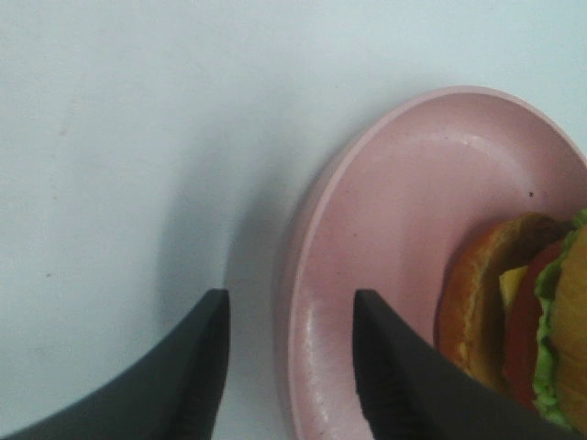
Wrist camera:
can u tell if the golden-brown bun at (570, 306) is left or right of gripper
Right

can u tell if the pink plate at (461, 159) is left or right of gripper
Right

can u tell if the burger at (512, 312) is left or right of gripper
Right

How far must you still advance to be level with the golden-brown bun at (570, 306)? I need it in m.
0.029 m

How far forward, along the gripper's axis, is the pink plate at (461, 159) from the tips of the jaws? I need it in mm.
115 mm

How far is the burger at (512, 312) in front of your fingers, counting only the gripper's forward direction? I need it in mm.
45 mm

